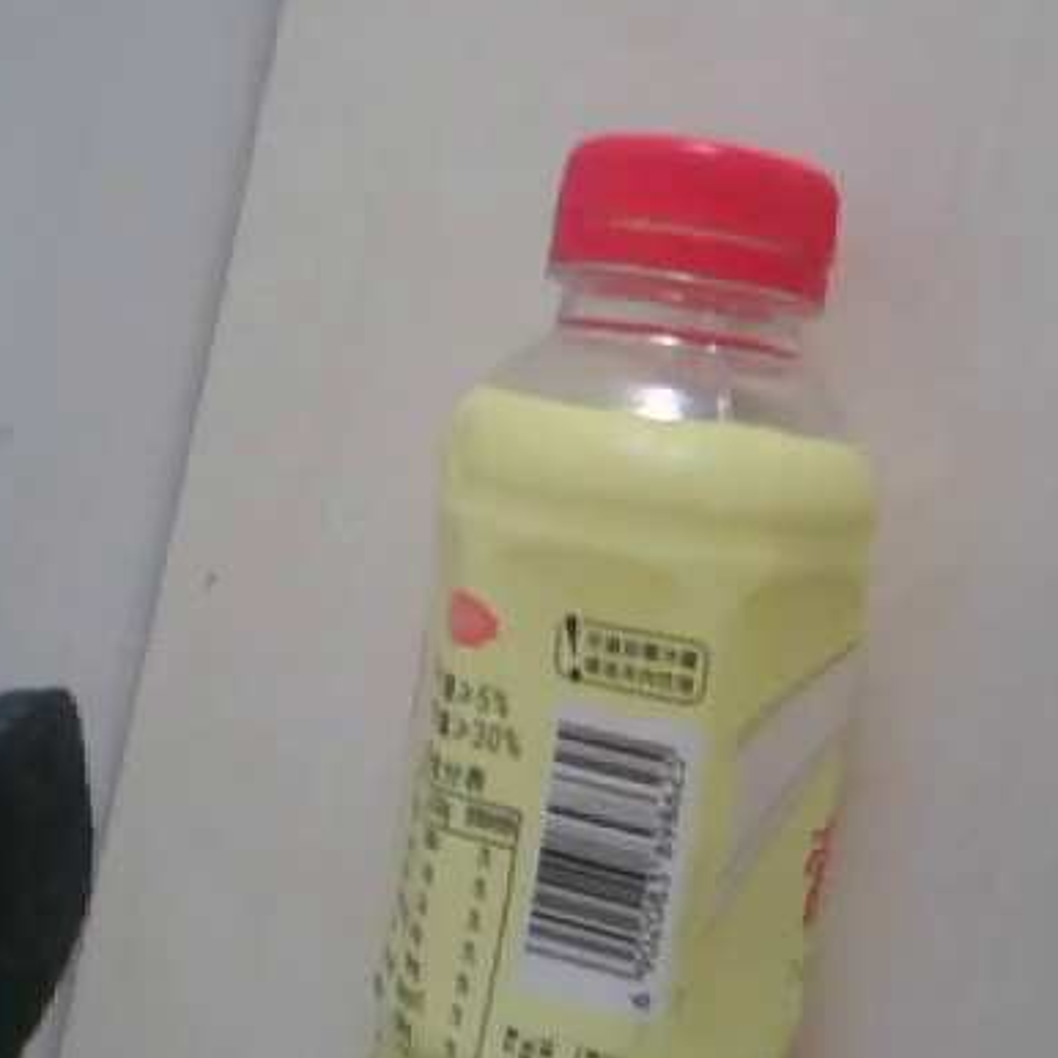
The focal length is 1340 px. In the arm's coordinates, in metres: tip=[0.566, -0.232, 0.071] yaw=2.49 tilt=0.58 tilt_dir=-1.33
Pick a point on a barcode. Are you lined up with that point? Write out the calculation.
Barcode: at (607, 862)
Spot straight below the gripper: (862, 677)
Gap right in the picture ≈ -0.026 m
Gap up in the picture ≈ -0.021 m
Picture right, in the arm's axes = (cos(yaw), sin(yaw)) = (cos(2.49), sin(2.49)) = (-0.795, 0.606)
Picture up, in the arm's axes = (-sin(yaw), cos(yaw)) = (-0.606, -0.795)
Move = gap right × picture right + gap up × picture up = -0.026 × (-0.795, 0.606) + (-0.021) × (-0.606, -0.795) = (0.033, 0.001) m
New position = tip + move = (0.566, -0.232) + (0.033, 0.001) = (0.599, -0.231) m
Distance to move = √(0.033² + 0.001²) = 0.033 m
Lined up (within 0.02 m)? 0.033 ≥ 0.02, so no
